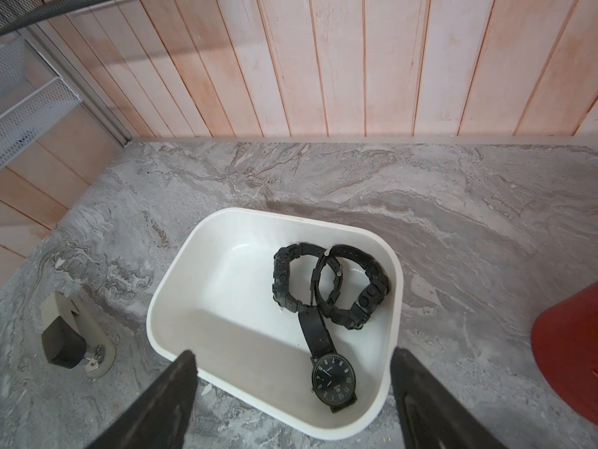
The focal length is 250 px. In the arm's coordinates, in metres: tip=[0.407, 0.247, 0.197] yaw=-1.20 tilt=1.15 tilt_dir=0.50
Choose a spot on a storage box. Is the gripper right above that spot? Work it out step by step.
Storage box: at (232, 311)
Going straight down, the gripper lands at: (348, 405)
Gap right in the picture: about -0.134 m
Gap up in the picture: about 0.094 m
Picture right, in the arm's axes = (cos(yaw), sin(yaw)) = (cos(-1.20), sin(-1.20)) = (0.362, -0.932)
Picture up, in the arm's axes = (-sin(yaw), cos(yaw)) = (0.932, 0.362)
Move = gap right * picture right + gap up * picture up = -0.134 * (0.362, -0.932) + 0.094 * (0.932, 0.362) = (0.039, 0.159) m
Goal = tip + move = (0.407, 0.247) + (0.039, 0.159) = (0.446, 0.406) m
Distance to move = sqrt(0.039^2 + 0.159^2) = 0.164 m
Lined up (within 0.02 m)? 0.164 >= 0.02, so no
